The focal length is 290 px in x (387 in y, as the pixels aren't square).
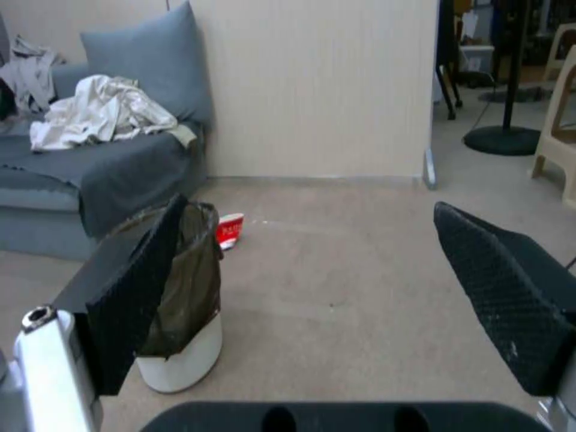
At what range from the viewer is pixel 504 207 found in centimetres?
109.5

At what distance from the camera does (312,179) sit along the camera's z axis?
1.53 meters

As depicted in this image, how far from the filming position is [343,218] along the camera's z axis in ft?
3.86

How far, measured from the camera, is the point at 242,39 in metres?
1.44

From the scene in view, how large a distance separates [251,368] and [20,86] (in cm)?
200.7

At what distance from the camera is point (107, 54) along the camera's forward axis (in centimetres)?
147.0

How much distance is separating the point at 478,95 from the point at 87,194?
10.429ft

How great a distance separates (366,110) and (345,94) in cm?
11.3

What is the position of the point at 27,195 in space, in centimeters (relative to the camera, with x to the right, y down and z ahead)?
(-95.0, -5.7, 105.9)

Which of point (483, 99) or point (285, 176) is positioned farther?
point (483, 99)

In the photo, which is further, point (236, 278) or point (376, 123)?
point (376, 123)

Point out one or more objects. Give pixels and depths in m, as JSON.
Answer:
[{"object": "trash can", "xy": [186, 312], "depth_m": 0.589}]

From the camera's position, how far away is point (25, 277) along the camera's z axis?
3.514 ft

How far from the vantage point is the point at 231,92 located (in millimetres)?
1533

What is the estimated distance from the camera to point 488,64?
3205mm

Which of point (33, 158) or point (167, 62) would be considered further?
point (167, 62)

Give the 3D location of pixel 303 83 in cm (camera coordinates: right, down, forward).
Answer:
(7.3, -48.5, 142.6)

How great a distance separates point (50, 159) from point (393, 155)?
4.796ft
